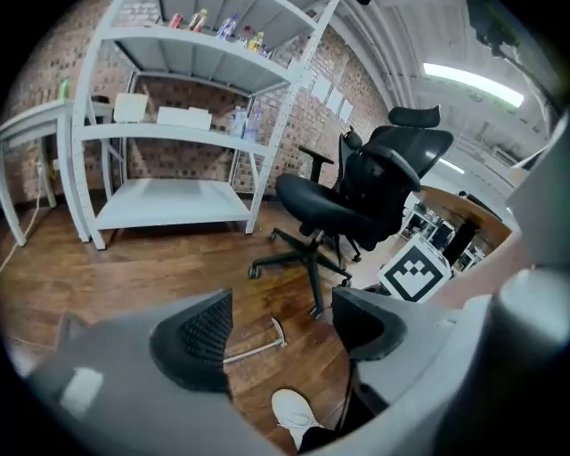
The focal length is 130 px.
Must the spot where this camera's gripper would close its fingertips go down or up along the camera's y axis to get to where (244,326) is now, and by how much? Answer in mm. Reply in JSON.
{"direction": "down", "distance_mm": 344}

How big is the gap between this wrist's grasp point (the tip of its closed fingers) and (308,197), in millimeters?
331

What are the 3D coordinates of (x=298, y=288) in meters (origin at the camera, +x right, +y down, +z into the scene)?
(0.071, 0.343, 0.712)

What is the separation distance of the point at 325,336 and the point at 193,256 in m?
0.777

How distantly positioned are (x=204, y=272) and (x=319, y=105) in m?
1.960

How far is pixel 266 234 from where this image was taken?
105.3cm

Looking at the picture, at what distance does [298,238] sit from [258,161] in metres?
0.879

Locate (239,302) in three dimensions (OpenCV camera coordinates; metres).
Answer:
(-0.209, 0.335, 0.534)

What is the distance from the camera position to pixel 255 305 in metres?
0.545

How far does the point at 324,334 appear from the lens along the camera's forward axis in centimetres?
51.6

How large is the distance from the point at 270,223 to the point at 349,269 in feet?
2.830

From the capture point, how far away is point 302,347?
0.441 meters

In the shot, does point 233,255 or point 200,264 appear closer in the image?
point 200,264

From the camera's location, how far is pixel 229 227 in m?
0.964

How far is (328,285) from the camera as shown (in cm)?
82.7

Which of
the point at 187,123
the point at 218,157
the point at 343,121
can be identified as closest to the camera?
the point at 187,123

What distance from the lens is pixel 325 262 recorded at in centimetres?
81.8

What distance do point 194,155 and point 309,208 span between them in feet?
3.754

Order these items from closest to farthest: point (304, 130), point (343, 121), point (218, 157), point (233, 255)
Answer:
point (233, 255), point (218, 157), point (304, 130), point (343, 121)

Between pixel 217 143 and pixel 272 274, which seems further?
pixel 272 274

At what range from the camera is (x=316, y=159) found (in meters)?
0.774

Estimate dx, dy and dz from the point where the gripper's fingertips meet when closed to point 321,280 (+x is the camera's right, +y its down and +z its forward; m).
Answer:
(0.224, 0.306, 0.732)

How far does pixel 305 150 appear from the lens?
730 mm

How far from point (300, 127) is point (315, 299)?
5.405 ft

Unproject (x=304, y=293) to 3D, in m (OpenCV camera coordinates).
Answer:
(0.099, 0.366, 0.692)

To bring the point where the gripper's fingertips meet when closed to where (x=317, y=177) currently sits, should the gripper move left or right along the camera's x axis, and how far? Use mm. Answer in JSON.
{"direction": "right", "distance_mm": 197}

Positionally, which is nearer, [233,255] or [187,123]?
[187,123]
